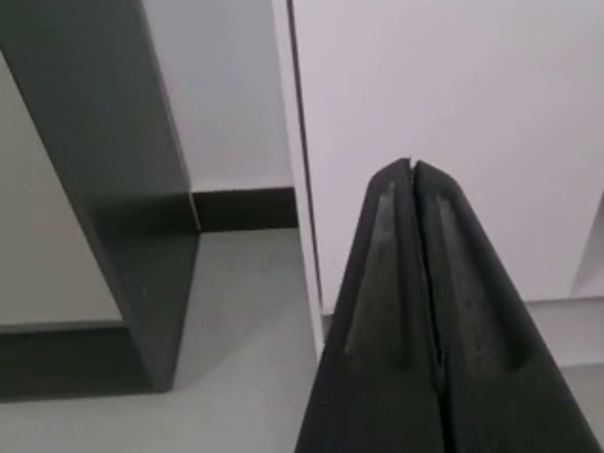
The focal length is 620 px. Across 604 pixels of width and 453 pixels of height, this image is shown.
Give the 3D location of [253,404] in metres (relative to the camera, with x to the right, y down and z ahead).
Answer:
(-0.042, 0.164, 0.581)

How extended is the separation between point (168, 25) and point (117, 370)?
31.9cm

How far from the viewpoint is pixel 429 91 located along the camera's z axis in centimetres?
36.3

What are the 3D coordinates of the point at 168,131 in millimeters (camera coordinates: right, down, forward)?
(-130, -94, 628)

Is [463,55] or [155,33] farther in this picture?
[155,33]

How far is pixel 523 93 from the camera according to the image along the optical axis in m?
0.361

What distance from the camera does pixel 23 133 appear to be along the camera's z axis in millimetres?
396

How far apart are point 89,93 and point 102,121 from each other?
2.6 cm

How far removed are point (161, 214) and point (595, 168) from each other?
38.2 cm

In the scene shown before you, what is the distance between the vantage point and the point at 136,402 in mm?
596

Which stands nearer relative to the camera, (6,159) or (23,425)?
(6,159)

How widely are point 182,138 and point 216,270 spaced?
148mm

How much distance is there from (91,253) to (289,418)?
232mm

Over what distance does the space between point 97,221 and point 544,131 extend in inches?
12.34

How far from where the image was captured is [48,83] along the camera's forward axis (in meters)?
0.396

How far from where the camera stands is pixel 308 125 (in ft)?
1.262

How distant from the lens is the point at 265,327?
0.639 m

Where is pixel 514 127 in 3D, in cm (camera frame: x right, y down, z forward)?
(13.4, -6.2, 37.7)

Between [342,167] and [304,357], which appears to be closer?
[342,167]

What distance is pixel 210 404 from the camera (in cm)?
58.6

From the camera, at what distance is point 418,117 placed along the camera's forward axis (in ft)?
1.234
